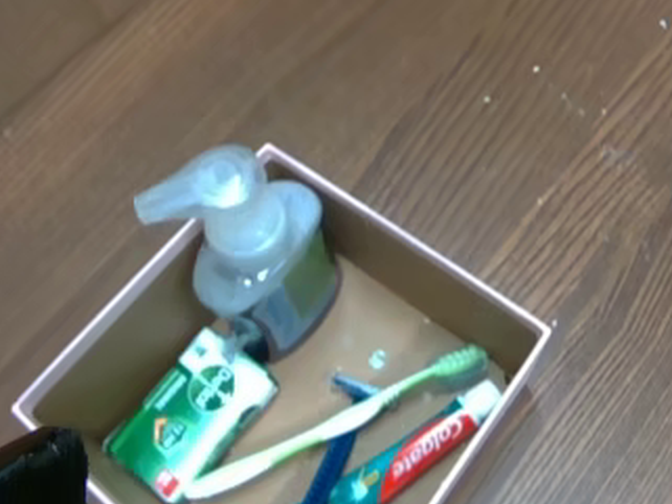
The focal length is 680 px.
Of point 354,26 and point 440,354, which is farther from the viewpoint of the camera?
point 354,26

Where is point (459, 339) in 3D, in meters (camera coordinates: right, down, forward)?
(0.079, 0.056, 0.428)

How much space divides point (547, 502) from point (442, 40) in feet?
1.14

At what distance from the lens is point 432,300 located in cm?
40.1

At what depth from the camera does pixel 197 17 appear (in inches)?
22.71

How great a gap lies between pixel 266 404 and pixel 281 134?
0.20 m

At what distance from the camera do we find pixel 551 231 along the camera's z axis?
45.1 centimetres

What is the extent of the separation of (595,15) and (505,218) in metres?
0.20

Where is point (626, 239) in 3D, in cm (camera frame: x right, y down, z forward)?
(19.6, -0.8, 44.1)

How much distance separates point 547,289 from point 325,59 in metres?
0.25

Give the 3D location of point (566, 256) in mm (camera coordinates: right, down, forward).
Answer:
(154, 3, 443)

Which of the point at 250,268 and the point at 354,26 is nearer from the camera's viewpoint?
the point at 250,268

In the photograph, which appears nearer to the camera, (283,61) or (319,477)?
(319,477)

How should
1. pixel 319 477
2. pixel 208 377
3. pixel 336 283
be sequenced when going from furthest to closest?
pixel 336 283
pixel 208 377
pixel 319 477

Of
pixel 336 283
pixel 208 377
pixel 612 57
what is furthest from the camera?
pixel 612 57

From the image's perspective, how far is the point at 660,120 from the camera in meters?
0.47

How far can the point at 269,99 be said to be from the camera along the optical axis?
531 millimetres

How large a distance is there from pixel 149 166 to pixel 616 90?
1.163ft

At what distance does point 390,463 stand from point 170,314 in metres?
0.15

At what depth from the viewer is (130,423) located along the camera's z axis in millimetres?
405

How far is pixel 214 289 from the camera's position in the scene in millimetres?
354

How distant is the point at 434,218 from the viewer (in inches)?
18.41

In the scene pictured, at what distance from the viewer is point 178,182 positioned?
304mm
